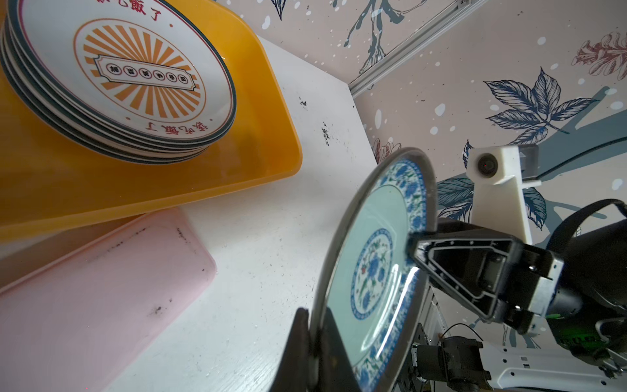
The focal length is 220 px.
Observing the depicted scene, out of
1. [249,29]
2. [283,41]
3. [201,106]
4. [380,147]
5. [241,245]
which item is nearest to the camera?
[201,106]

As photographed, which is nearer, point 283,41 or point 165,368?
point 165,368

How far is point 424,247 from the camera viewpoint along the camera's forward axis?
174 mm

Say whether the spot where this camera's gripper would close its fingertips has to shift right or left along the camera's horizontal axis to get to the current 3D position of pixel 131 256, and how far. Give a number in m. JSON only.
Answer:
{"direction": "left", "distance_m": 0.151}

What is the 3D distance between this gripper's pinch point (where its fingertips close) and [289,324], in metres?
0.251

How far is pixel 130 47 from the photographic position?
226 millimetres

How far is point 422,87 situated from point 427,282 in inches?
28.34

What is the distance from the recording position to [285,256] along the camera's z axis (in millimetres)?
342

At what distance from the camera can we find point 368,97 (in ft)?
2.780

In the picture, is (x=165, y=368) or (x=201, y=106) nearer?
(x=165, y=368)

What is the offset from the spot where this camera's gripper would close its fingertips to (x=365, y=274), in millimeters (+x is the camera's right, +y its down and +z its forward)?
(34, -3, 42)

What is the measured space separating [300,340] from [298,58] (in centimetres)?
64.3

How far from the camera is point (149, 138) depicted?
200 mm

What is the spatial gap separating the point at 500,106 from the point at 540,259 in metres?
0.622

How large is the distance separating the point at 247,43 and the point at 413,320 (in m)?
0.407

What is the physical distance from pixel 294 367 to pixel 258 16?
574 millimetres

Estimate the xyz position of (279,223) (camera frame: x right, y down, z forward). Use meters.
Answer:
(-0.053, 0.048, 0.356)

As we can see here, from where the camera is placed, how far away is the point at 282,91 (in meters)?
0.488

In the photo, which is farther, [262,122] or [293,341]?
[262,122]

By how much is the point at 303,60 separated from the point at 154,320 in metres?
0.619

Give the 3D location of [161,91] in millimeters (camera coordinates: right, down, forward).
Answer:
(-161, -99, 235)

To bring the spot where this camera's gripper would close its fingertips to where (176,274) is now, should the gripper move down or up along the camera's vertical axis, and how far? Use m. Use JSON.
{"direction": "down", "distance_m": 0.021}

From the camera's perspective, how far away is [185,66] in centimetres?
27.0

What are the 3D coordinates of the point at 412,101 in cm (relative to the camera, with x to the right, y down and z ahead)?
(34.0, -28.4, 75.0)

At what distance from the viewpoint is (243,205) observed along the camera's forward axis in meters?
0.316

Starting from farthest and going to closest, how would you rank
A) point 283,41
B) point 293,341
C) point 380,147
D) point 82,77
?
point 380,147, point 283,41, point 82,77, point 293,341

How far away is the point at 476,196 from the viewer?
0.722 ft
